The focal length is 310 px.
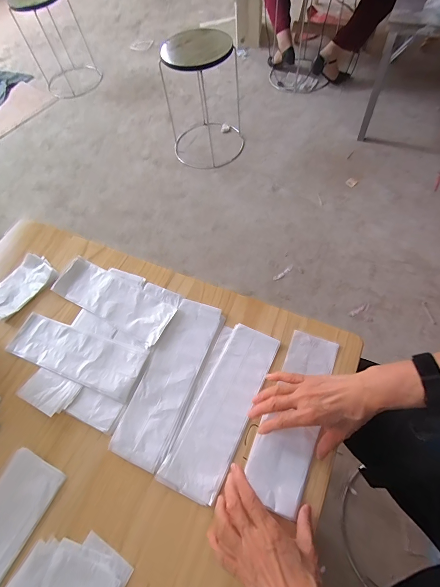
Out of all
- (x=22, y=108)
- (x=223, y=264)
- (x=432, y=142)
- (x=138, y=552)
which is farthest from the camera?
(x=22, y=108)

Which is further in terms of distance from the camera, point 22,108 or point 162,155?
point 22,108

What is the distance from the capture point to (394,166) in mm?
1249

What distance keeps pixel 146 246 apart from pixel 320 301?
2.230ft

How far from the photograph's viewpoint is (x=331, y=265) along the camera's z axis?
1.09 meters

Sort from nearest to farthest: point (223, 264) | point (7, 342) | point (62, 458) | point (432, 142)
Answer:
1. point (62, 458)
2. point (7, 342)
3. point (223, 264)
4. point (432, 142)

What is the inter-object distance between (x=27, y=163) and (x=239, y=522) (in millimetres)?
1689

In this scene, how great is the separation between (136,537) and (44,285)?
1.443 feet

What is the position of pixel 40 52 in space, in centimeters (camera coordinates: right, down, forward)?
(-110.1, -147.8, 189.6)

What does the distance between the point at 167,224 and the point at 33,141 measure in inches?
30.72

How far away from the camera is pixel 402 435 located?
438 mm

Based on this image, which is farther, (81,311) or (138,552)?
(81,311)

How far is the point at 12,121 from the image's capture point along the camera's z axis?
1564mm

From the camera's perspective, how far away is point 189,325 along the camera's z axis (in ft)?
1.73

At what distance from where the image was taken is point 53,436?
0.46 metres

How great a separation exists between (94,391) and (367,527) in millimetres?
758

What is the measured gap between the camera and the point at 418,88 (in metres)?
1.43

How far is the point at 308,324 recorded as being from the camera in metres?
0.52

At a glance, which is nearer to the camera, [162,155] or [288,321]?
[288,321]

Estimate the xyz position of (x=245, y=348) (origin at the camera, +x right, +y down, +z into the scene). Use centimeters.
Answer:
(4.1, 9.0, 50.1)

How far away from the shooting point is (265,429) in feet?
1.34

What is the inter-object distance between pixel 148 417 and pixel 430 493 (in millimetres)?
409

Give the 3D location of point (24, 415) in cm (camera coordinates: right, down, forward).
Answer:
(-29.8, 18.6, 47.1)
